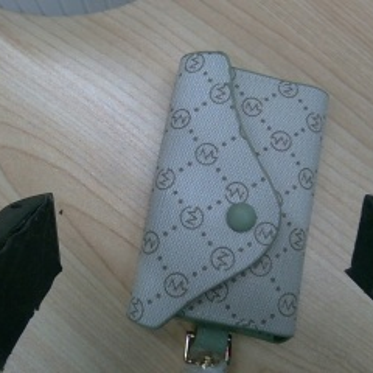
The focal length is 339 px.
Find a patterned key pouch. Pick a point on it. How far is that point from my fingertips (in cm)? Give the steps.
Where the fingertips would meet: at (201, 206), depth ≈ 11.2 cm
Patterned key pouch: at (230, 210), depth ≈ 12.0 cm
Ahead = object depth - fingertip depth = 12.0 - 11.2 = 0.8 cm
Right of the fingertips ≈ 1.1 cm
Down from the fingertips ≈ 0.2 cm
Straight-line distance = sqrt(ahead^2 + right^2 + down^2) = sqrt(0.8^2 + 1.1^2 + 0.2^2) = 1.4 cm
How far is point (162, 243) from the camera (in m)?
0.120
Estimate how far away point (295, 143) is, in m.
0.133
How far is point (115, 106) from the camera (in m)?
0.152
